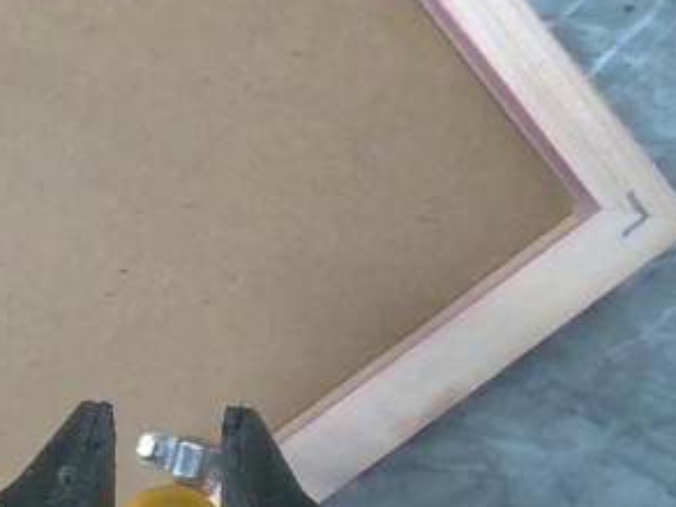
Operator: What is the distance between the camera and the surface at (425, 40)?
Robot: The camera sees the surface at (425, 40) at a depth of 23.9 cm.
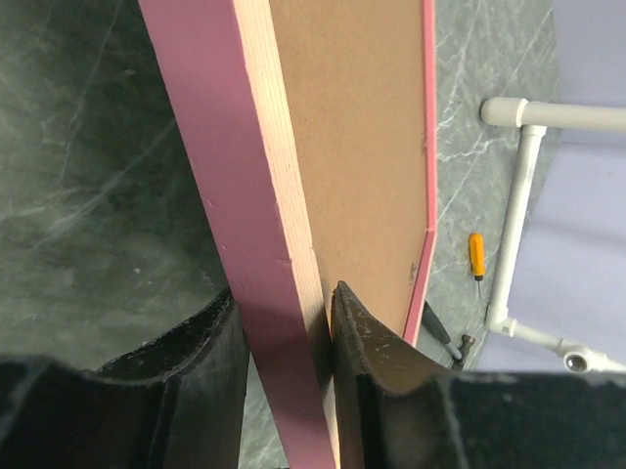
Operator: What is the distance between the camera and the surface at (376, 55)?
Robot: The camera sees the surface at (376, 55) at a depth of 22.0 cm.
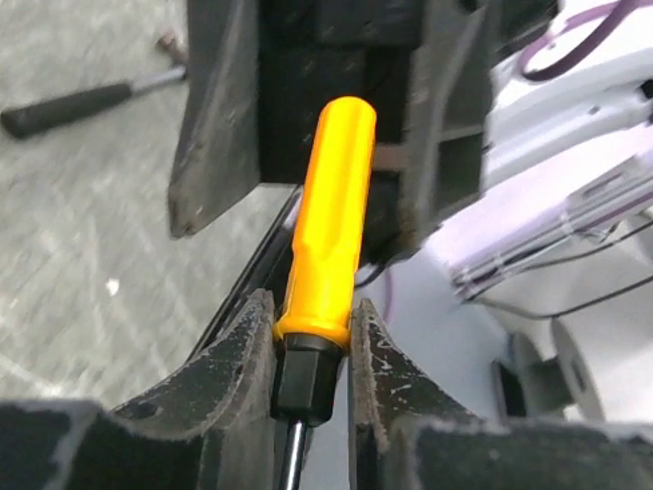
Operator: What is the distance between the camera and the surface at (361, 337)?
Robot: The camera sees the surface at (361, 337) at a depth of 11.1 cm.
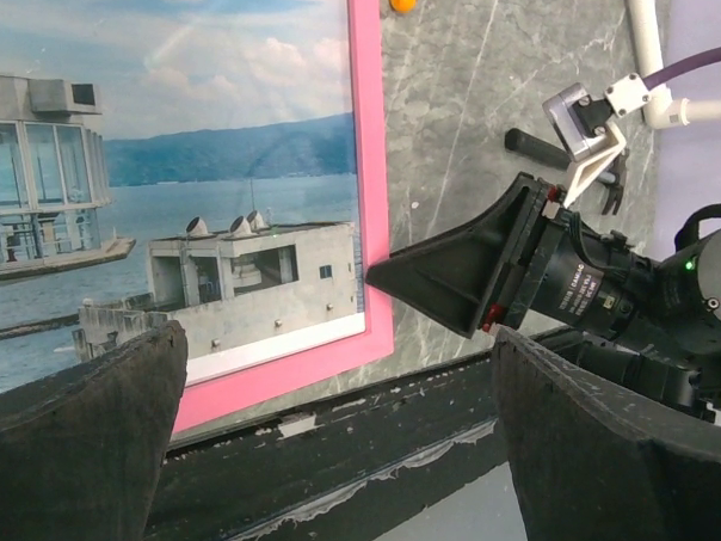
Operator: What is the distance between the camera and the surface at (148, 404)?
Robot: The camera sees the surface at (148, 404) at a depth of 12.0 cm.
